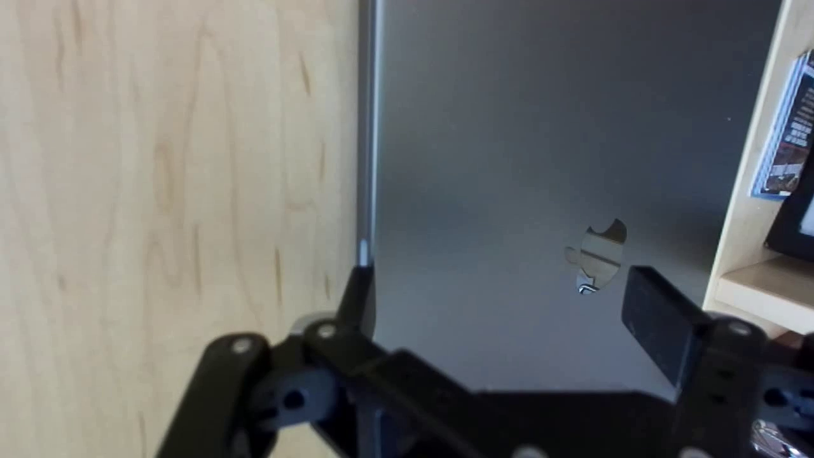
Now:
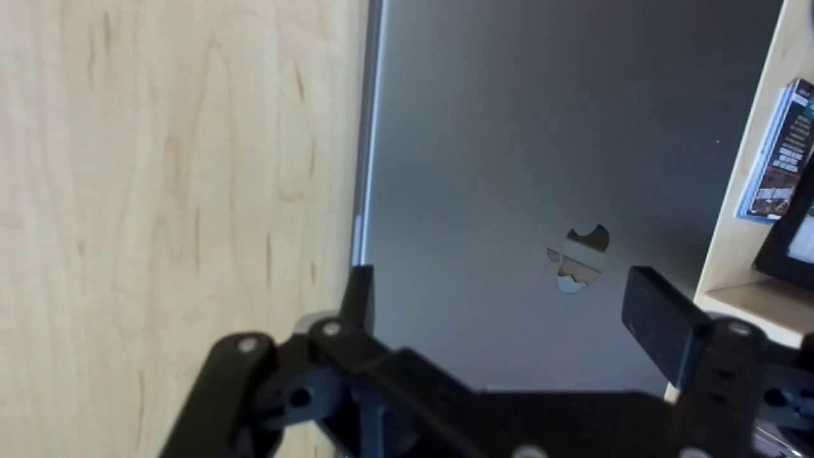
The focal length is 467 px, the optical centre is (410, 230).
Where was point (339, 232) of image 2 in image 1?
[354, 240]
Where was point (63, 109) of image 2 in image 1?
[28, 117]
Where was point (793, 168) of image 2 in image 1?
[803, 142]
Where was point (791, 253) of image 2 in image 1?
[803, 229]
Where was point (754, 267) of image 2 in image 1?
[766, 246]
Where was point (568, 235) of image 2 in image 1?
[587, 231]
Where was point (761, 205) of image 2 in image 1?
[774, 182]
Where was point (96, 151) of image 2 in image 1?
[72, 165]
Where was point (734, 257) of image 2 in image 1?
[748, 237]
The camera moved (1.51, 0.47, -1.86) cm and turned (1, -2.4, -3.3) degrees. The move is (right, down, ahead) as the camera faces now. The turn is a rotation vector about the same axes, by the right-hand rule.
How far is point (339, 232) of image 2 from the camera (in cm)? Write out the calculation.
Same point in image 1: (354, 240)
Lens distortion: small
Without the rotation = (354, 240) rotated by (-1, 2.4, 3.3) degrees = (373, 245)
Shift in x = 373 - 339 = 34 px
Pixels from centre = 373 - 410 = -37 px
Depth = (focal length × move right - pixels from centre × move ahead) / shift = (467 × 1.51 - (-37) × (-1.86)) / 34 = (705.17 - 68.82) / 34 = 636.35 / 34 = 18.7 cm
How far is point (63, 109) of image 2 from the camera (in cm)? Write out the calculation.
Same point in image 1: (28, 117)
Lens distortion: small
Without the rotation = (28, 117) rotated by (-1, 2.4, 3.3) degrees = (68, 109)
Shift in x = 68 - 63 = 5 px, too small to triangulate
Depth ≈ 13.2 cm
